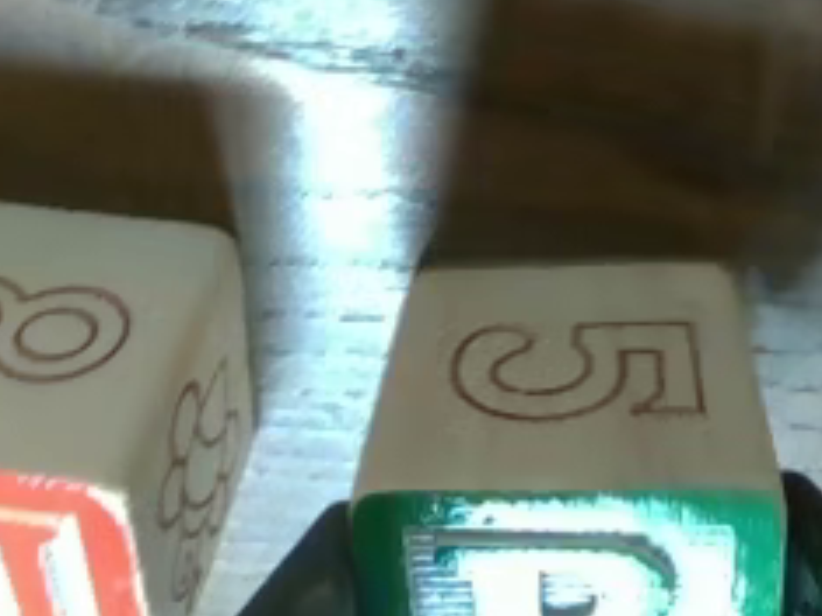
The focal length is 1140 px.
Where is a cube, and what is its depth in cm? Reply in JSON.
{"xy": [568, 484], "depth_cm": 8.1}
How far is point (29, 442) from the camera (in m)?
0.08
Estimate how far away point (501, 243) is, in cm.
10.3
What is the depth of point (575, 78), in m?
0.09
